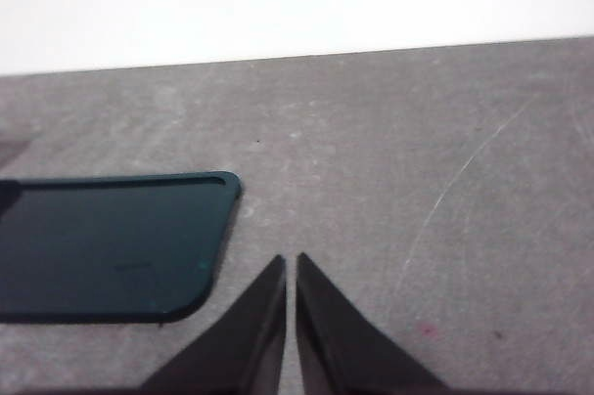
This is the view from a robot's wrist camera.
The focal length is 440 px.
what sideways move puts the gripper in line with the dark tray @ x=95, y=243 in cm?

14.9 centimeters to the left.

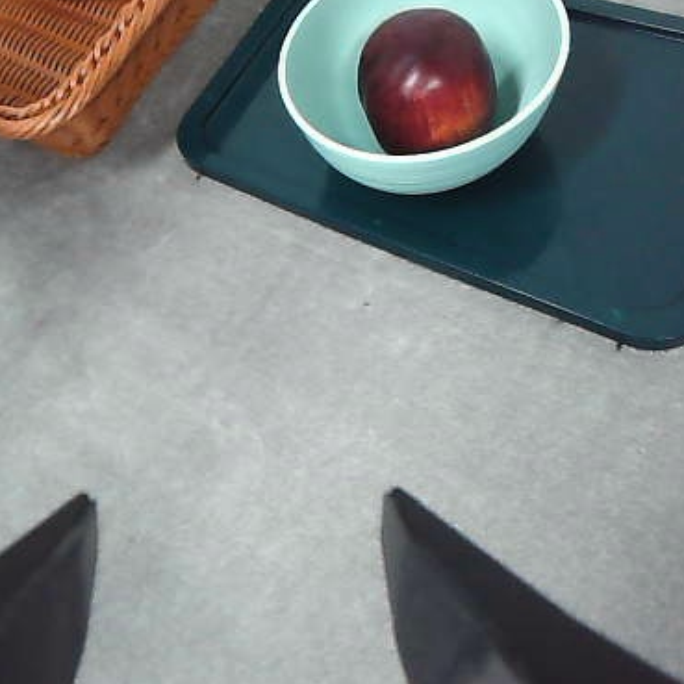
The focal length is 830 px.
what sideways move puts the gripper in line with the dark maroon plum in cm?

7.8 centimeters to the right.

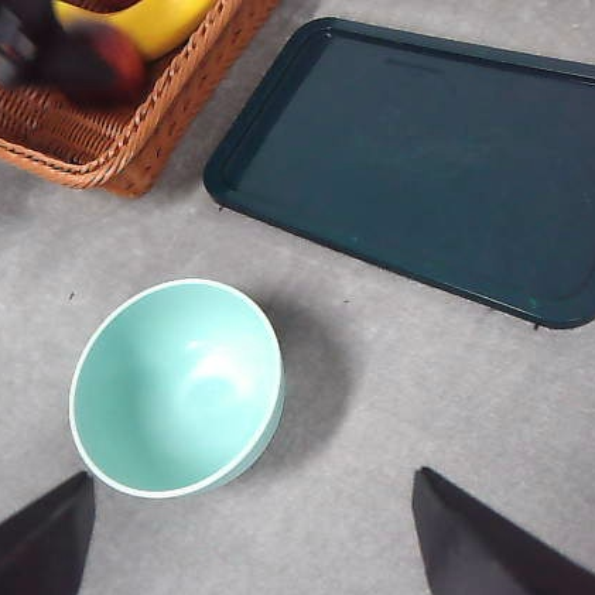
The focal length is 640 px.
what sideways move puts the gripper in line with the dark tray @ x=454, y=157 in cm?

12.2 centimeters to the right.

